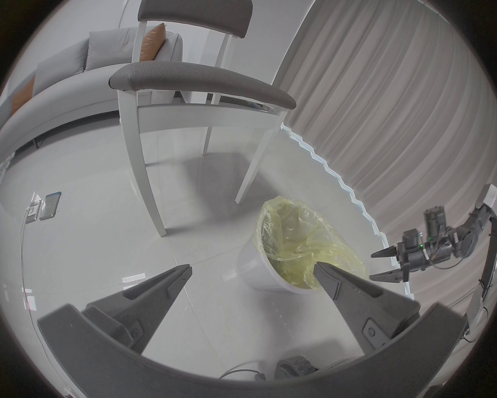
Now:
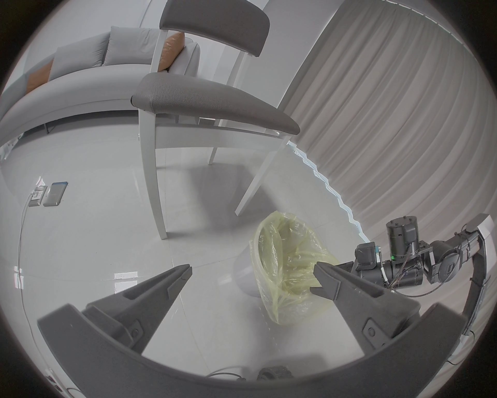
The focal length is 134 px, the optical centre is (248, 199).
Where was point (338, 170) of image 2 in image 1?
[336, 151]
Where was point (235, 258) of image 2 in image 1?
[240, 248]
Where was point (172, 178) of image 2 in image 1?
[166, 173]
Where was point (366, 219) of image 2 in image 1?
[368, 198]
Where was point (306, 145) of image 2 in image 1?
[301, 128]
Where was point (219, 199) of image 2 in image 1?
[217, 189]
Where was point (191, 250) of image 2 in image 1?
[193, 244]
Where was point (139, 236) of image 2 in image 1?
[137, 236]
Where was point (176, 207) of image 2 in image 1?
[173, 201]
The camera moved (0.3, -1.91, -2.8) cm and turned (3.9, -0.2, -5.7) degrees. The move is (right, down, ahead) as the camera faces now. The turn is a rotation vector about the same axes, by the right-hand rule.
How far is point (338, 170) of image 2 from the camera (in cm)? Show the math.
In image 1: (336, 151)
Lens distortion: too large to triangulate
Depth by eye ≈ 125.2 cm
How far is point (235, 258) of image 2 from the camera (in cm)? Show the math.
In image 1: (240, 248)
Lens distortion: small
Corrected for the turn = (240, 248) rotated by (-3.9, 0.2, 5.7) degrees = (235, 258)
Disparity in x = 235 − 235 = 0 px, too small to triangulate
Depth by eye ≈ 48.5 cm
